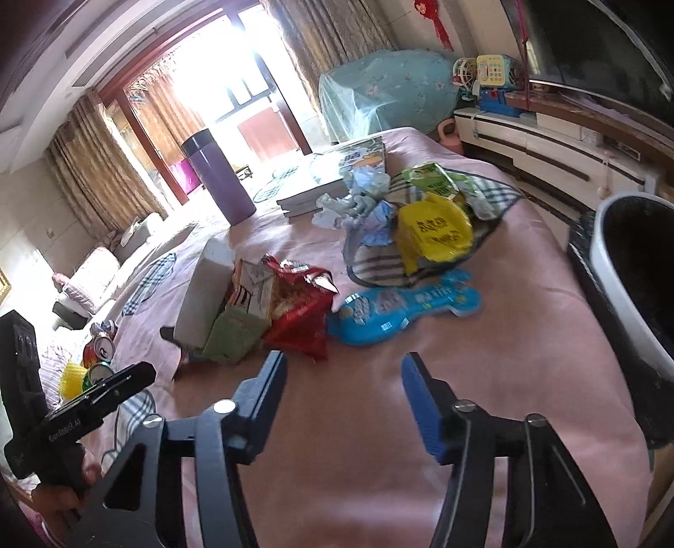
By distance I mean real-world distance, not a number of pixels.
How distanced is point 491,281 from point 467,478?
0.145 m

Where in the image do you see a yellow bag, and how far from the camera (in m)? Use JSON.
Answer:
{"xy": [434, 232], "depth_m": 0.168}

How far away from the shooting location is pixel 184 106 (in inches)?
94.44

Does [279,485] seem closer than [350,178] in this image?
Yes

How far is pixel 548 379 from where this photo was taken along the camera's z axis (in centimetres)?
10.1

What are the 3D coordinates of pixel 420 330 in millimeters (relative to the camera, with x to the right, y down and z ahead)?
(51, 26, 162)

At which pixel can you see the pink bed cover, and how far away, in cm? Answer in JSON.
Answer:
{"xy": [484, 358], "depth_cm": 13.0}

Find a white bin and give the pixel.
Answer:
[623, 287]

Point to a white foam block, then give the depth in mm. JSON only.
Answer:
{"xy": [207, 290], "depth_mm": 170}

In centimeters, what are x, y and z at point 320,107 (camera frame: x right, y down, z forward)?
(-18.4, -155.5, 182.5)

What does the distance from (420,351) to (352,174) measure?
0.497 feet

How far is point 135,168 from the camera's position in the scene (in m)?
1.654

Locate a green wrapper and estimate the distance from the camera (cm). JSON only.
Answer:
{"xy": [431, 181], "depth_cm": 24.1}

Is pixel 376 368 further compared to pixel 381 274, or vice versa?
pixel 381 274

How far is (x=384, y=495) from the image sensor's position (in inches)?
3.94

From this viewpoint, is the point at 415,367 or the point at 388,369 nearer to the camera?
the point at 415,367

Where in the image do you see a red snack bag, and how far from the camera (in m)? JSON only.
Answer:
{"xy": [299, 312], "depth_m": 0.164}

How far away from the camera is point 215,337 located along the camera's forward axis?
183 mm

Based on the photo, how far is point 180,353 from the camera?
247 mm

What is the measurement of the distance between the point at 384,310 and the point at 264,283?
0.085 meters

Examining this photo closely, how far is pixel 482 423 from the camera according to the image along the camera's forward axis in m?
0.064

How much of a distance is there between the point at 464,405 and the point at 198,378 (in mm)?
231

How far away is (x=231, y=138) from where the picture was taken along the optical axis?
297.0 centimetres
